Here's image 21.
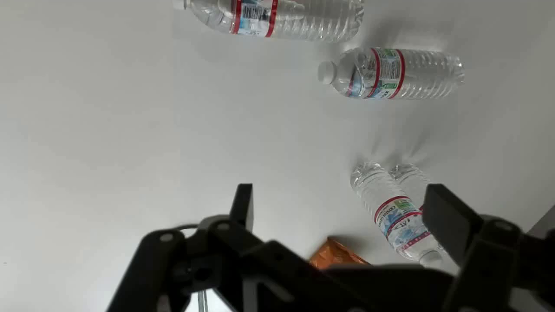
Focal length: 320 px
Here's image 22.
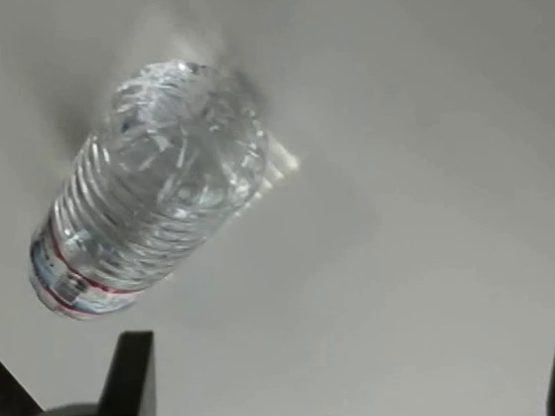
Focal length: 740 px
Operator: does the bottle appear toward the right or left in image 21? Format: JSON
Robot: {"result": "right"}
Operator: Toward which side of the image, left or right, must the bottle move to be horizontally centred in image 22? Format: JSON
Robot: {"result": "right"}
